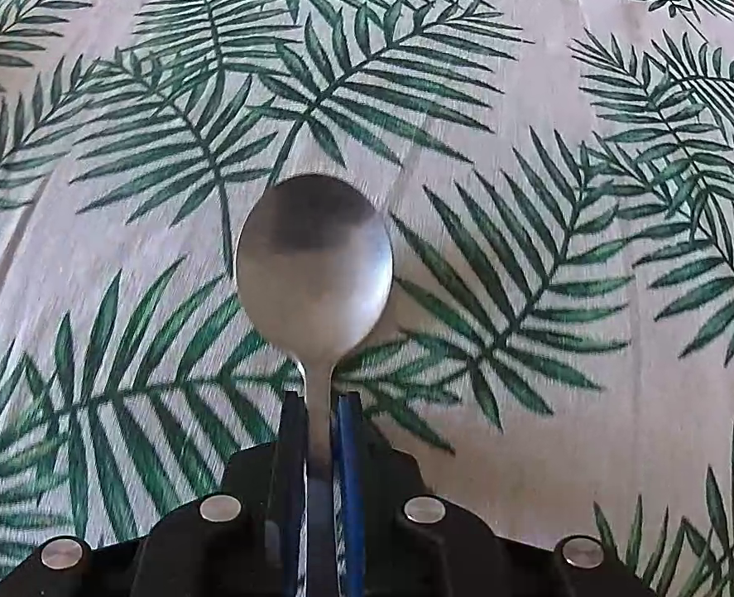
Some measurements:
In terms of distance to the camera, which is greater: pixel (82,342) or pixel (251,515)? pixel (82,342)
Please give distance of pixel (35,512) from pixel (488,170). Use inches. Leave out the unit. 7.0
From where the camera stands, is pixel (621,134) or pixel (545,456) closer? pixel (545,456)
